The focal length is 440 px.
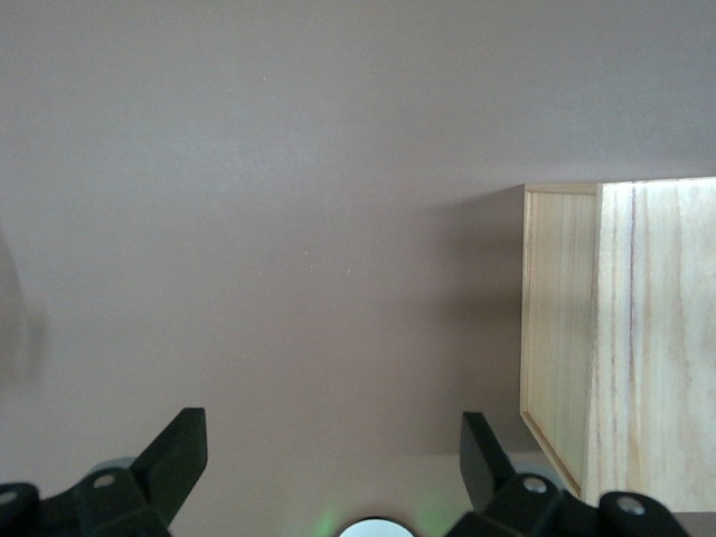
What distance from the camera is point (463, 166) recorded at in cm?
59.4

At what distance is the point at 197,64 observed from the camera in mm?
579

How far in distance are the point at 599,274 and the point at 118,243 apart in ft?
2.040

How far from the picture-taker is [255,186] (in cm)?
60.7

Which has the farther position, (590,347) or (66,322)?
(66,322)

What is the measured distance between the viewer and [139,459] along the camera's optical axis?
122mm

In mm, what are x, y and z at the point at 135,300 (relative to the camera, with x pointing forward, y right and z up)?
(645, -337, -40)

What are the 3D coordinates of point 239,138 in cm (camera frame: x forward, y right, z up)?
(59.5, -16.7, 18.6)

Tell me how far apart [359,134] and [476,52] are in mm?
185

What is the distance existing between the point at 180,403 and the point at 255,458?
0.147 m

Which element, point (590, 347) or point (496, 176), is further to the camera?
point (496, 176)

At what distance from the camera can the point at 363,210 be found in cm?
61.0

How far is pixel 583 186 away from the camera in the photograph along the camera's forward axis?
1.398ft

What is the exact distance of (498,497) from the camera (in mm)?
116

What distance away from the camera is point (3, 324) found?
65.9 centimetres

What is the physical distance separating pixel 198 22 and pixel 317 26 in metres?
0.157

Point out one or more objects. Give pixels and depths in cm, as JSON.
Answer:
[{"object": "box", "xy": [627, 335], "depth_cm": 41.2}]

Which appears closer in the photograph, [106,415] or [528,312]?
[528,312]
